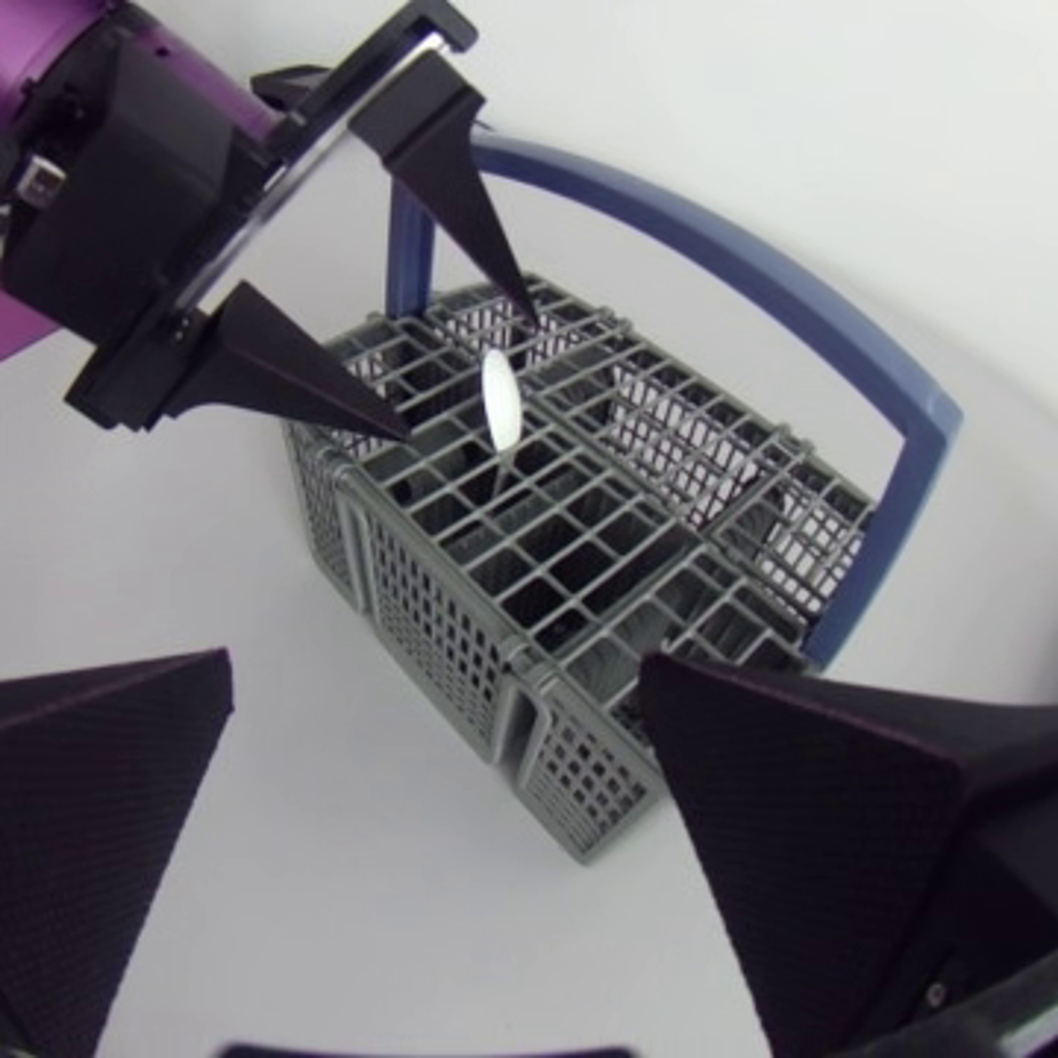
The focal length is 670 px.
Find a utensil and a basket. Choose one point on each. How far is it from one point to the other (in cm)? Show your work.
Utensil: at (498, 398), depth ≈ 22.2 cm
Basket: at (559, 559), depth ≈ 20.4 cm
Offset in the image plane ≈ 5.5 cm
Depth offset = 22.2 - 20.4 = 1.8 cm
Total distance = sqrt(offset in the image plane^2 + depth offset^2) = sqrt(5.5^2 + 1.8^2) = 5.8 cm
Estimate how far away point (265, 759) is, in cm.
27.5
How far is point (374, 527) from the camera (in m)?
0.233
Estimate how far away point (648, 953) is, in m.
0.215
